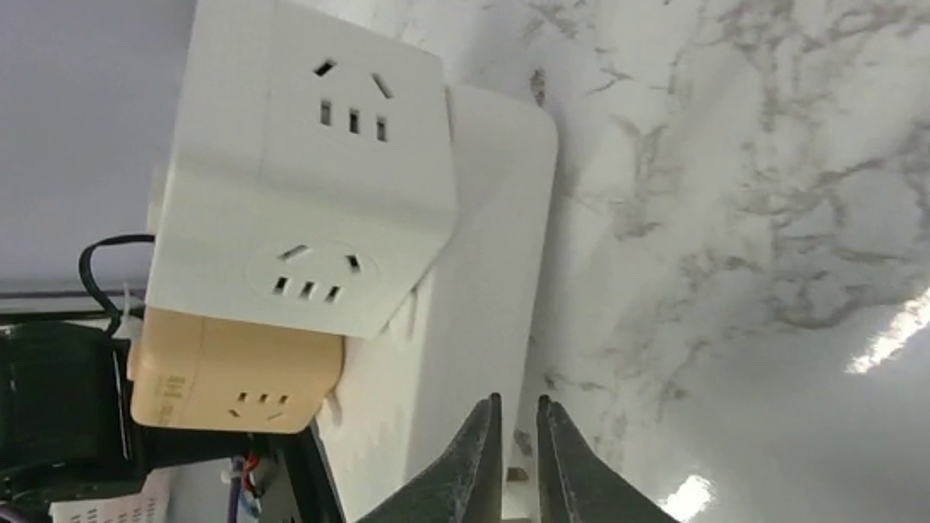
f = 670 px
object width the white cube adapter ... 2.1 in.
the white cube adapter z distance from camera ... 5.1 in.
